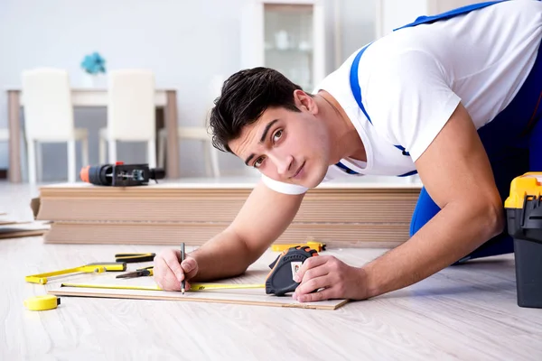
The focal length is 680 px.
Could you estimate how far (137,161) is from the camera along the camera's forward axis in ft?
30.4

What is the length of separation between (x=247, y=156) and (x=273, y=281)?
303 mm

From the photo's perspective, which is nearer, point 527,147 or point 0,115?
point 527,147

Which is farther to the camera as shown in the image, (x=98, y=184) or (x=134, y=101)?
(x=134, y=101)

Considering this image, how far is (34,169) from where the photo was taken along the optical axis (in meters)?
7.70

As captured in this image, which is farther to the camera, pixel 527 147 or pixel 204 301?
pixel 527 147

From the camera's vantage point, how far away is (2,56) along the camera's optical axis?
895cm

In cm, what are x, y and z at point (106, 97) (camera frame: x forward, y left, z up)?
(758, 184, 92)

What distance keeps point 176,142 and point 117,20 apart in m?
2.38

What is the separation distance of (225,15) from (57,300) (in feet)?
27.4

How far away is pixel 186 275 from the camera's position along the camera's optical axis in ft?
5.61

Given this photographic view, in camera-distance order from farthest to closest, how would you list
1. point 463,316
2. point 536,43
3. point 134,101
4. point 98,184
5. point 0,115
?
point 0,115, point 134,101, point 98,184, point 536,43, point 463,316

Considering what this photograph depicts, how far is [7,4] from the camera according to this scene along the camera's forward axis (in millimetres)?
8898

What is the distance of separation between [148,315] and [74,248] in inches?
52.0

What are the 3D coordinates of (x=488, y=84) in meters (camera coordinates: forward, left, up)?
(1.62, -0.52, 0.23)

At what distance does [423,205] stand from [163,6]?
7.82 metres

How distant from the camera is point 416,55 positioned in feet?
4.81

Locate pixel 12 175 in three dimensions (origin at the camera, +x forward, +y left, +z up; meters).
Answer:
(7.84, 2.99, 0.06)

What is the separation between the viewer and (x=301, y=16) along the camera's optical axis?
9.01 meters

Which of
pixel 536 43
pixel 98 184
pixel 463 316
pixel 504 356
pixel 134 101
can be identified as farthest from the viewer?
pixel 134 101

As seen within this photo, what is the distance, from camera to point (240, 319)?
1.42 metres

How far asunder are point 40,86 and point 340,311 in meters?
6.50

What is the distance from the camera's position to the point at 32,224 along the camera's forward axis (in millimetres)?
3475
